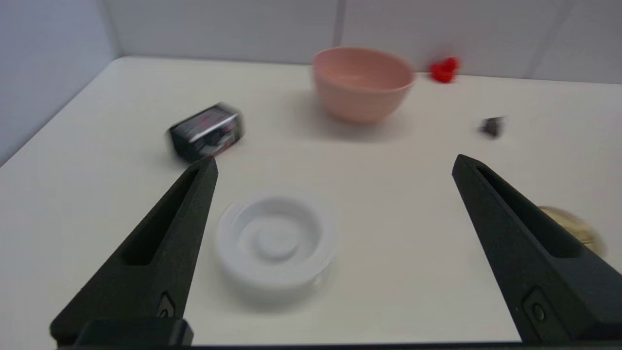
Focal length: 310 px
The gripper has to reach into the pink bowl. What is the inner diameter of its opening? 13.9 centimetres
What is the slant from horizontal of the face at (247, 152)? 0 degrees
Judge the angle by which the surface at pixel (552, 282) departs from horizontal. 87 degrees
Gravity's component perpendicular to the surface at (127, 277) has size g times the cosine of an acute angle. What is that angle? 9 degrees
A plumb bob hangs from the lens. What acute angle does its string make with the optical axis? 48 degrees
